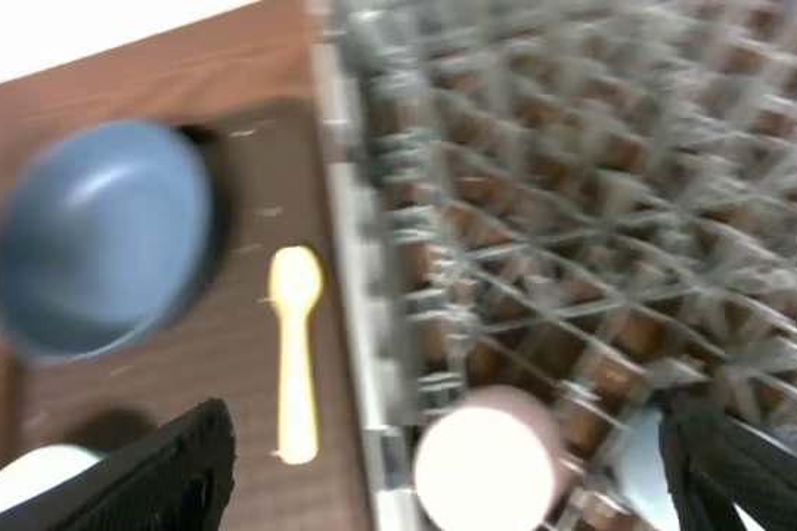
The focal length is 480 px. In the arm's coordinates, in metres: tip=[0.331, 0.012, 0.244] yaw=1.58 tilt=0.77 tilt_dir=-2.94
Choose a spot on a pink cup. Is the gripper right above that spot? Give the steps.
Pink cup: at (484, 457)
Going straight down, the gripper lands at: (489, 429)
Error right in the image ~ -0.002 m
Error up in the image ~ -0.012 m
Image right, in the arm's axes = (cos(yaw), sin(yaw)) = (cos(1.58), sin(1.58)) = (-0.009, 1.000)
Image up, in the arm's axes = (-sin(yaw), cos(yaw)) = (-1.000, -0.009)
Move = error right * image right + error up * image up = -0.002 * (-0.009, 1.000) + (-0.012) * (-1.000, -0.009) = (0.012, -0.002) m
Target = tip + move = (0.331, 0.012) + (0.012, -0.002) = (0.343, 0.010) m
Length of the move = sqrt(0.012**2 + (-0.002)**2) = 0.012 m
Lined up (within 0.02 m)? 0.012 < 0.02, so yes
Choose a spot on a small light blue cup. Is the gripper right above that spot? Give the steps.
Small light blue cup: at (641, 465)
Going straight down, the gripper lands at: (489, 429)
Error right in the image ~ 0.082 m
Error up in the image ~ -0.022 m
Image right, in the arm's axes = (cos(yaw), sin(yaw)) = (cos(1.58), sin(1.58)) = (-0.009, 1.000)
Image up, in the arm's axes = (-sin(yaw), cos(yaw)) = (-1.000, -0.009)
Move = error right * image right + error up * image up = 0.082 * (-0.009, 1.000) + (-0.022) * (-1.000, -0.009) = (0.021, 0.082) m
Target = tip + move = (0.331, 0.012) + (0.021, 0.082) = (0.352, 0.094) m
Length of the move = sqrt(0.021**2 + 0.082**2) = 0.085 m
Lined up (within 0.02 m)? 0.085 >= 0.02, so no
